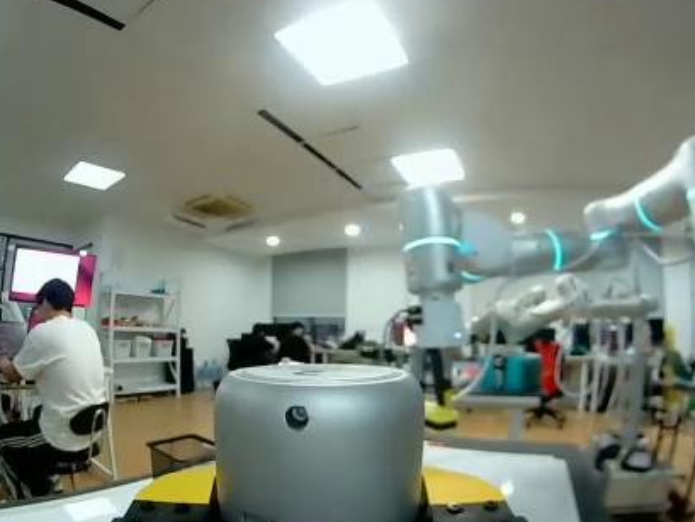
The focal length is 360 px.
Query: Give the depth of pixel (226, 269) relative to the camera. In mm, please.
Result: About 5878 mm.
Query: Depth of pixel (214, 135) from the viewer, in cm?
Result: About 282.1 cm.
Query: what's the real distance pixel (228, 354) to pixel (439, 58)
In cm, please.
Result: About 527.3 cm.
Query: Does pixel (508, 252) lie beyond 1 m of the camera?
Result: Nope.
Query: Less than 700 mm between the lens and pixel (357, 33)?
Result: Nope.
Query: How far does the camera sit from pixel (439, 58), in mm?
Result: About 1965 mm.
